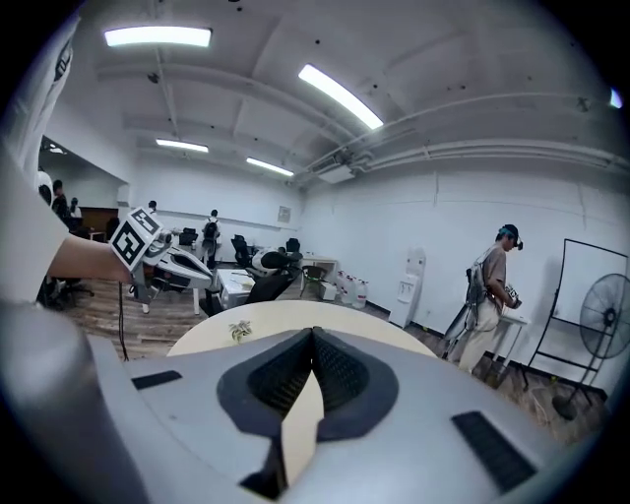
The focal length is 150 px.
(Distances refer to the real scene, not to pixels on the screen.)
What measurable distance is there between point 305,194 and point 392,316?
4.551 metres

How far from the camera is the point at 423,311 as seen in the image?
6.383ft

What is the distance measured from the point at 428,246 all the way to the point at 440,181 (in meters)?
1.088

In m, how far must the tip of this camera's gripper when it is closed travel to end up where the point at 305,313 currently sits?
0.727

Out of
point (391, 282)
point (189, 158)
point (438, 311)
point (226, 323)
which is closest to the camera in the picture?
point (226, 323)

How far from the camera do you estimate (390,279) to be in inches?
97.23

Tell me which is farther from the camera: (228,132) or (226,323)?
(228,132)

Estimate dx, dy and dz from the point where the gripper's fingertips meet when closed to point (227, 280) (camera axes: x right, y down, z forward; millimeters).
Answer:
(-741, 172, 1048)

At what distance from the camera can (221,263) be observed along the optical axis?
3.975 meters

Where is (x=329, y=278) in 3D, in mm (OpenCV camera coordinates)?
(340, 605, 3634)

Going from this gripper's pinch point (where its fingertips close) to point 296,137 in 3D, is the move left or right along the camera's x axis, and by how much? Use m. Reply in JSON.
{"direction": "left", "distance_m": 0.400}

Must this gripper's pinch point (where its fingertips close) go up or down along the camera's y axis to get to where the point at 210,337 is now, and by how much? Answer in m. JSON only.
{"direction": "down", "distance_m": 0.255}

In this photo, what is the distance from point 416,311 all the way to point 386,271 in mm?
867

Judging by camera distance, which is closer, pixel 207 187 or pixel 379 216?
pixel 379 216

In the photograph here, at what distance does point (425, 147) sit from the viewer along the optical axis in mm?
1536

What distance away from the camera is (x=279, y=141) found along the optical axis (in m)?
2.909

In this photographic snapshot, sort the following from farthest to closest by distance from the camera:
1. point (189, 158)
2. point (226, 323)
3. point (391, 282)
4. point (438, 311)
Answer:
1. point (189, 158)
2. point (391, 282)
3. point (438, 311)
4. point (226, 323)

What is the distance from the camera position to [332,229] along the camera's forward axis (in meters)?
3.834

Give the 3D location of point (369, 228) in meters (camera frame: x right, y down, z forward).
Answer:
(1.103, -0.506, 2.912)

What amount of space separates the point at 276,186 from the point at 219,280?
13.388 ft

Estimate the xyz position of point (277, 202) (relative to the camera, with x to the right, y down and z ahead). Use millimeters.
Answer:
(-1240, -1662, 4584)

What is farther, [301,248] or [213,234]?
[301,248]

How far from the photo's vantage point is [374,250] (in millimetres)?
2780

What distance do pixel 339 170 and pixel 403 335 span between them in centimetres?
328.7

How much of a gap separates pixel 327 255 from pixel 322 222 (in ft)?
3.177

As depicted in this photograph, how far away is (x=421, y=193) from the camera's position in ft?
6.875

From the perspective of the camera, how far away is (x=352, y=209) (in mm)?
3325
